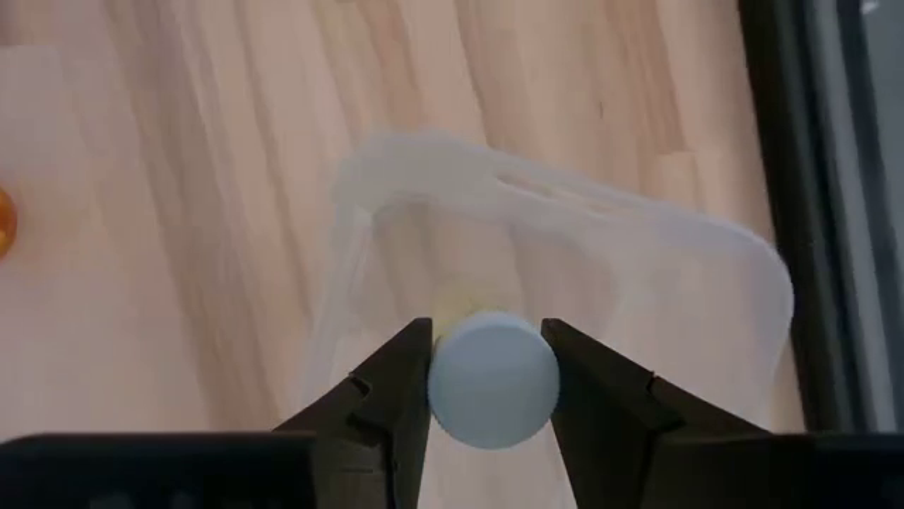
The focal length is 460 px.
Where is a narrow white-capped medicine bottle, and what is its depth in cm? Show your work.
Location: (492, 381)
Edge pixels: (431, 362), (559, 375)
Apparent size = sqrt((559 - 431)^2 + (375 - 362)^2) = 129 px
Real size: about 2.5 cm
Depth = focal length * real size / apparent size = 460 * 2.5 / 129 = 8.9 cm
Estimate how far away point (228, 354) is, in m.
0.20
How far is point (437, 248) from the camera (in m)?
0.20
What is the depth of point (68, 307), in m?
0.19
